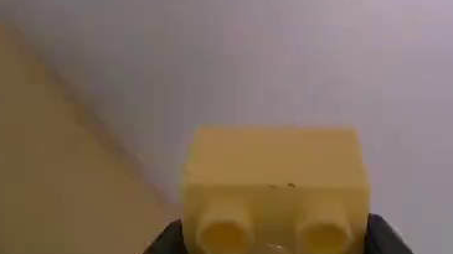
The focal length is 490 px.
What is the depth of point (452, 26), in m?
0.19
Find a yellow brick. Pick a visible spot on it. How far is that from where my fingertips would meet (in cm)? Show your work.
Where the fingertips would meet: at (276, 244), depth ≈ 9.5 cm
Yellow brick: at (276, 169), depth ≈ 8.5 cm
Forward = object depth − fingertip depth = 8.5 − 9.5 = -1.0 cm
Right of the fingertips ≈ 0.0 cm
Down from the fingertips ≈ -1.7 cm
Total distance = √(forward² + right² + down²) = √((-1.0)² + 0.0² + (-1.7)²) = 2.0 cm
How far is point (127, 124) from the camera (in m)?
0.20
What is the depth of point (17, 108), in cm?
18.8
